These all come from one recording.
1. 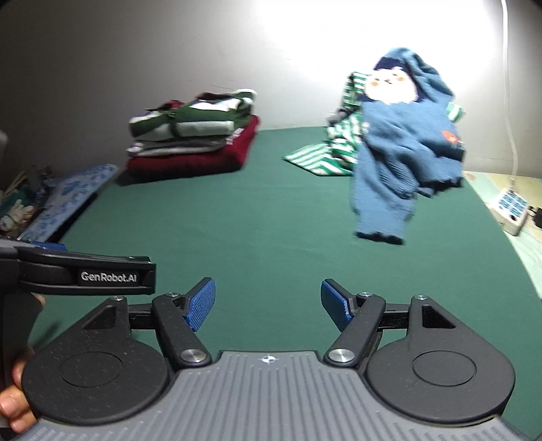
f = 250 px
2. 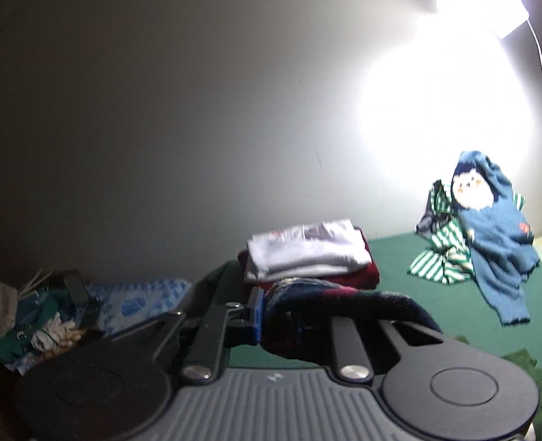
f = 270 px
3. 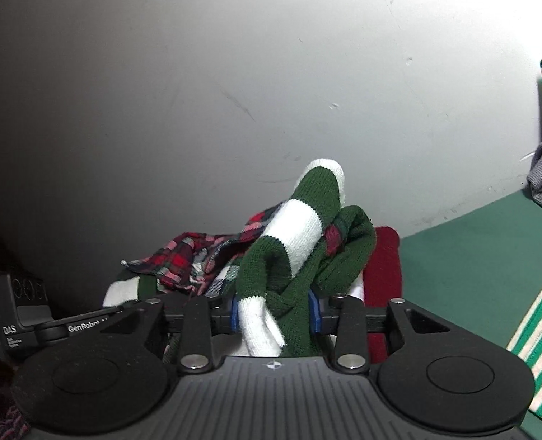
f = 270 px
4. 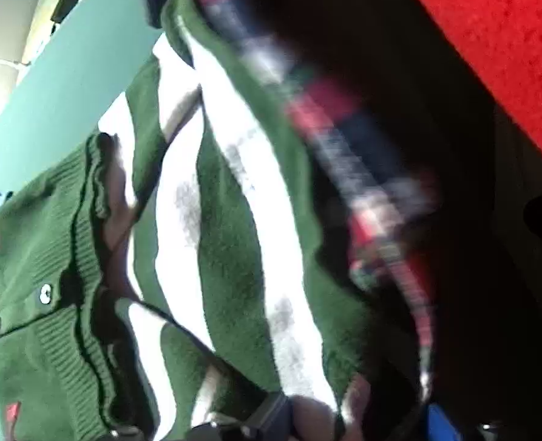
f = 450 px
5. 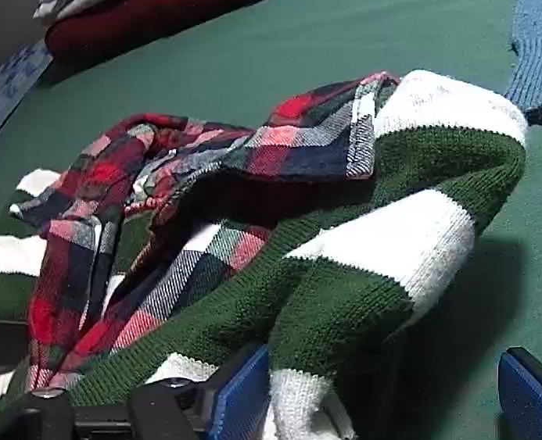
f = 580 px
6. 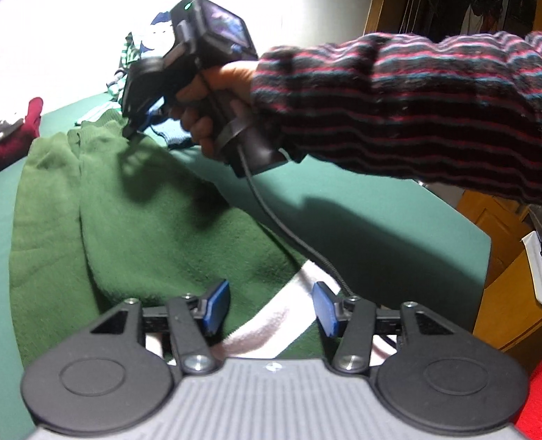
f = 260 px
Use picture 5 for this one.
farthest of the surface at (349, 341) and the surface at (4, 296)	surface at (4, 296)
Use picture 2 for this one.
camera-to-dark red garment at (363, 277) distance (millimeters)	477
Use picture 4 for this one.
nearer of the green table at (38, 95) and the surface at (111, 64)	surface at (111, 64)
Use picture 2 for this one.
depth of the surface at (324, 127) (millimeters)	608
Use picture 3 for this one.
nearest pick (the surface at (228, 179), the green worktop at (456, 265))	green worktop at (456, 265)
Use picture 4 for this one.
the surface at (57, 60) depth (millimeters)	447
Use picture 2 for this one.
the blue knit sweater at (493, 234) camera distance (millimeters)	423
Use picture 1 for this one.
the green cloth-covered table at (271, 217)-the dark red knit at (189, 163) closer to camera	green cloth-covered table
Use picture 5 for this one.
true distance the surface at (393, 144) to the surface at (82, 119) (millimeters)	370
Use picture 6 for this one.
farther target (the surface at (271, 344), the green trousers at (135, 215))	green trousers at (135, 215)
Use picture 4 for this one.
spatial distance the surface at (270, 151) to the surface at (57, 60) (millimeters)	390
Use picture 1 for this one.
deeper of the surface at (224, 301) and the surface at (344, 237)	surface at (344, 237)
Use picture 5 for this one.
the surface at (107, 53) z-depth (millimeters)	532
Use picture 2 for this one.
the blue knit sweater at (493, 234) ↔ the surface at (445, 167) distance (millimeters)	259
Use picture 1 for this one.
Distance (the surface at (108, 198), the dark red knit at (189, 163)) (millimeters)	208
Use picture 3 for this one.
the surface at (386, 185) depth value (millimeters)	286
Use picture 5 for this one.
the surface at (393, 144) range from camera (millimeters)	168
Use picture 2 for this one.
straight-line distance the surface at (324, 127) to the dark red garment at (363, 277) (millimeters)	358
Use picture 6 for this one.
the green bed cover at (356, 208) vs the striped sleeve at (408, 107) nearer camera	striped sleeve
